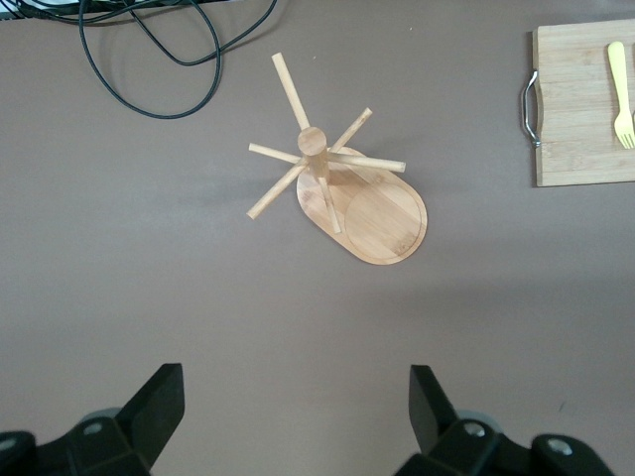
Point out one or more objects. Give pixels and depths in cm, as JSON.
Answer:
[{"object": "rack", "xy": [382, 208], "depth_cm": 60.1}]

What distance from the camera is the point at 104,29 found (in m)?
0.607

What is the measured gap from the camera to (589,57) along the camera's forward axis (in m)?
0.572

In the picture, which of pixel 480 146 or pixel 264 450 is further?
pixel 264 450

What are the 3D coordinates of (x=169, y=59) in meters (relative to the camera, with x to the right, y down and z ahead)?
(-0.241, -0.290, 0.607)

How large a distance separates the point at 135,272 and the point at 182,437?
0.950ft

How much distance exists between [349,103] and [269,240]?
251 mm

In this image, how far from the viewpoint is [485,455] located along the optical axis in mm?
94

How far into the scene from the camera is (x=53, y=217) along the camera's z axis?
2.055 ft

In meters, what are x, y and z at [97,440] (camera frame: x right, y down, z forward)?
(-0.058, 0.052, 0.100)

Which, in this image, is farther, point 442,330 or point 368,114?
point 442,330

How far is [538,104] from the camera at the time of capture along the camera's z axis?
58.7cm

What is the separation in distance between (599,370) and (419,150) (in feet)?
1.510

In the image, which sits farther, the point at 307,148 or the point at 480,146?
the point at 480,146

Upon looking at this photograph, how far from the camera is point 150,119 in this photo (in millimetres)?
613

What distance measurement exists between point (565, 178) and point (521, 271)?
15.7 cm

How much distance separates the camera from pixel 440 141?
0.602m

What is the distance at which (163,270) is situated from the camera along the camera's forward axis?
2.056 feet
